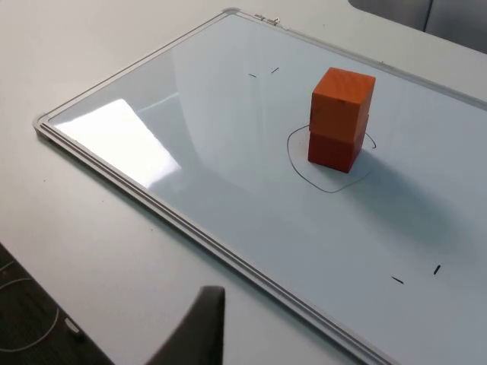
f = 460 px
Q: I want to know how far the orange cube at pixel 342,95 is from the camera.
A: 46.0 centimeters.
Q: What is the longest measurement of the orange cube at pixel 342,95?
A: 10.6 centimeters.
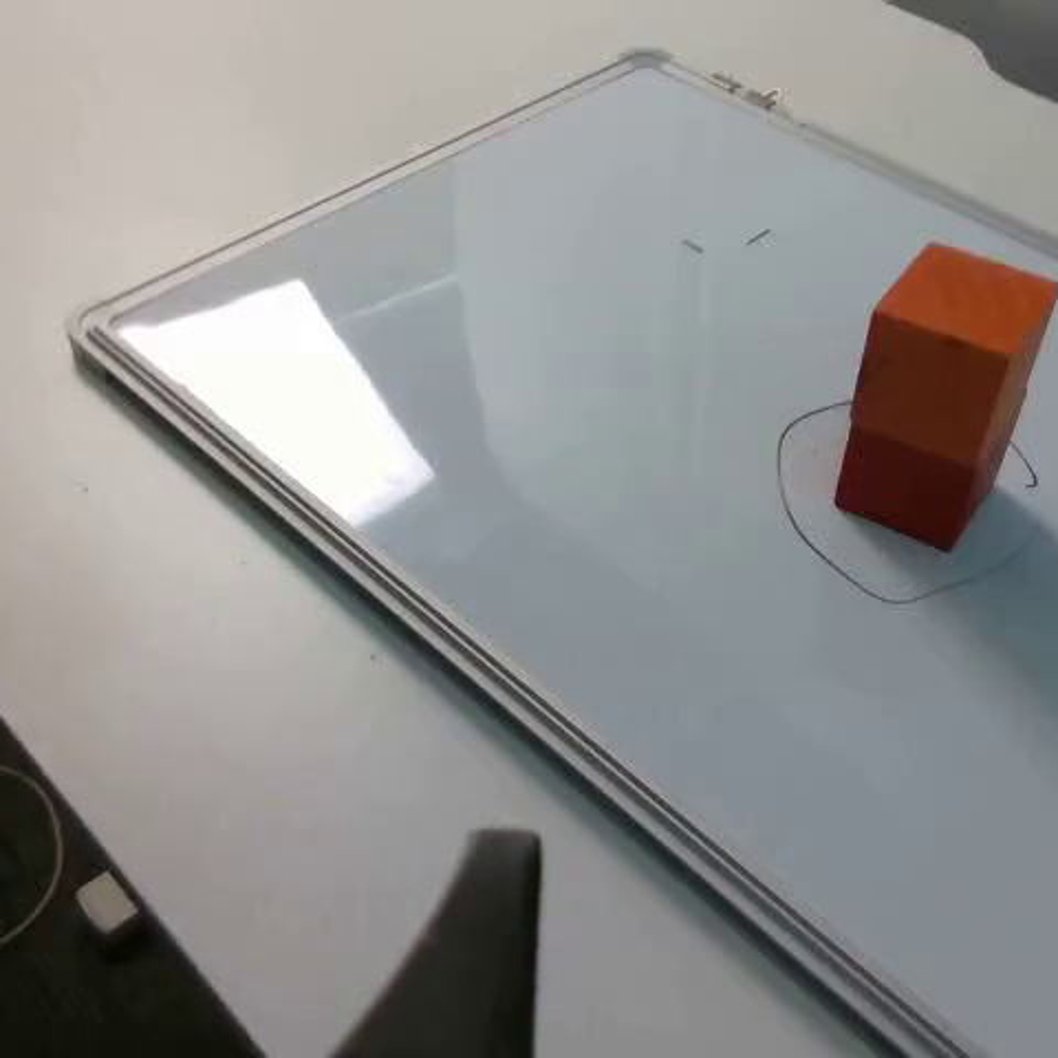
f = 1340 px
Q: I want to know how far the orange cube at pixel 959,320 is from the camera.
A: 46.3 centimeters.
